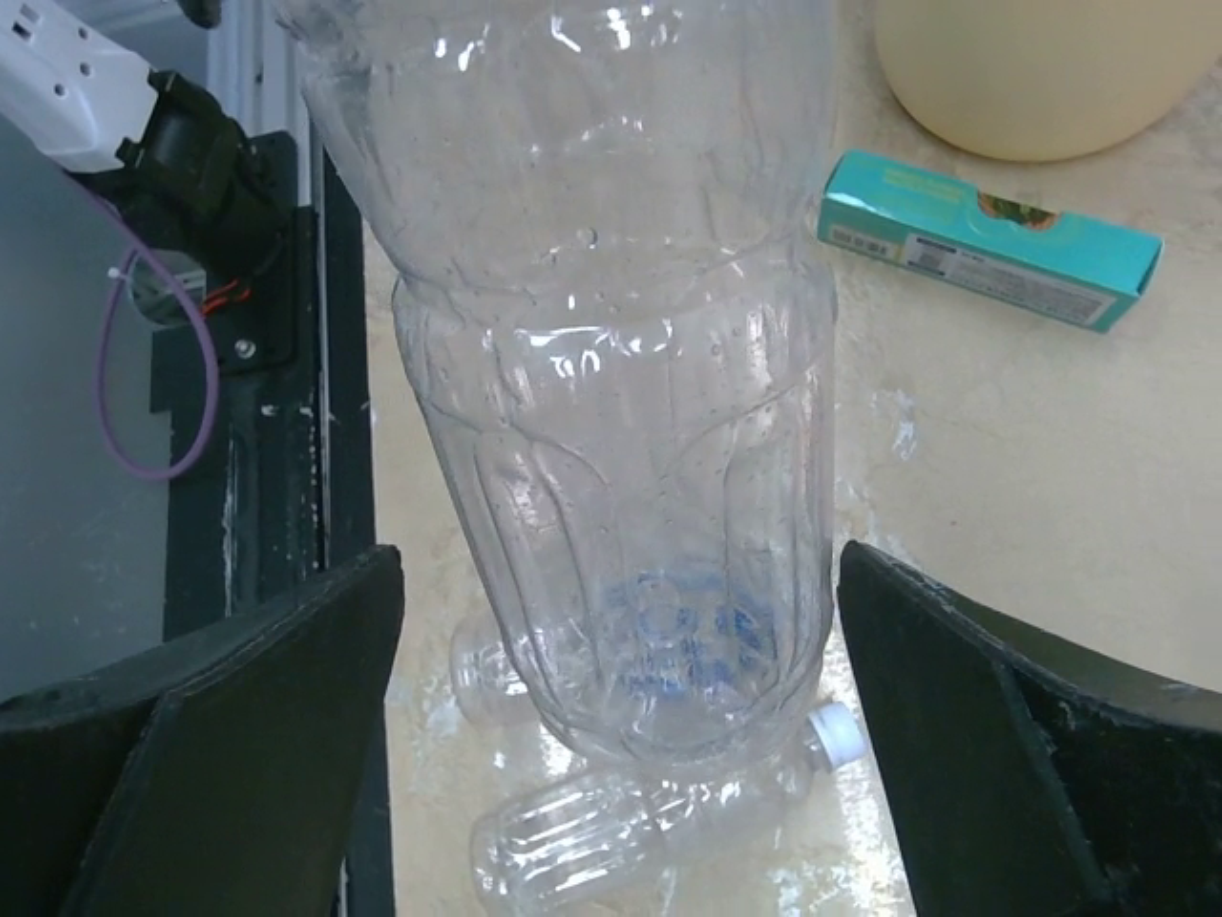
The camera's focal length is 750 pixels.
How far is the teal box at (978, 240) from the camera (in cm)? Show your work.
Actual size ~ 18.4 cm
Opposite edges: (824, 196), (1143, 288)
Size in the image = sqrt((1143 - 824)**2 + (288 - 196)**2) = 332 px
Distance = focal length * actual size / size in the image = 750 * 18.4 / 332 = 41.6 cm
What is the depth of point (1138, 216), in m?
0.471
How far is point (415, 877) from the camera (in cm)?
44.0
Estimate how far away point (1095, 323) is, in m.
0.448
